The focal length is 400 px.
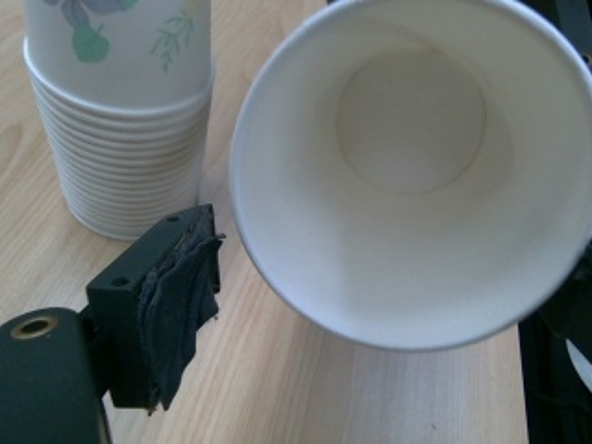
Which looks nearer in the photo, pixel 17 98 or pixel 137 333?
pixel 137 333

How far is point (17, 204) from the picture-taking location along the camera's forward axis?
0.748ft

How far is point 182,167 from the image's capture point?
0.20 metres

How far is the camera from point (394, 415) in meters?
0.21

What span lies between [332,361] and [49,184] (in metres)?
0.19

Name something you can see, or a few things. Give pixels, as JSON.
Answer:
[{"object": "cup", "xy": [417, 167]}]

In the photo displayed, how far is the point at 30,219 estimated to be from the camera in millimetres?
225

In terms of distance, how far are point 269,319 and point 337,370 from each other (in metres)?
0.05

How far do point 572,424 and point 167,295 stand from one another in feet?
0.91

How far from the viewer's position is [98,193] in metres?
0.20

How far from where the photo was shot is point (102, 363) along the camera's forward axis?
69 millimetres

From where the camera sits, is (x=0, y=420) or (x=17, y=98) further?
(x=17, y=98)

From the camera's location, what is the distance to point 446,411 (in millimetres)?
220

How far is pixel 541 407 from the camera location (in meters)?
0.24

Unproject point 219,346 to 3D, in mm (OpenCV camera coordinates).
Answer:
(-39, 65, 211)

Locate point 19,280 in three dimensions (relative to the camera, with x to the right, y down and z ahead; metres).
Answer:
(-0.134, 0.028, 0.206)

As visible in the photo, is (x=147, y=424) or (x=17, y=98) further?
(x=17, y=98)

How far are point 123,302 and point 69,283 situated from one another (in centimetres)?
16.7
